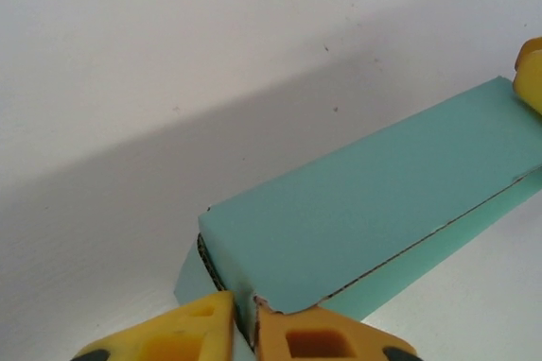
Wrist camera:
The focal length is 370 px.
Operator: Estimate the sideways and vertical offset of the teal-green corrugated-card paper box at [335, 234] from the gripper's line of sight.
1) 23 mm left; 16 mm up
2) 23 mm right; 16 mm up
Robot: 2
